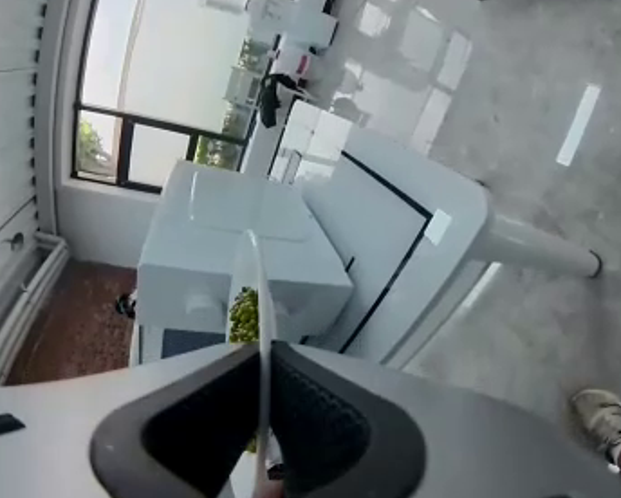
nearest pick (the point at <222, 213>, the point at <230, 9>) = point at <222, 213>
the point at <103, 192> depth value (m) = 2.67
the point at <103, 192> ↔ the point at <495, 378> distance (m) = 3.77
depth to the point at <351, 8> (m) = 1.95
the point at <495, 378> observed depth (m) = 0.85
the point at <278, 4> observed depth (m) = 1.89
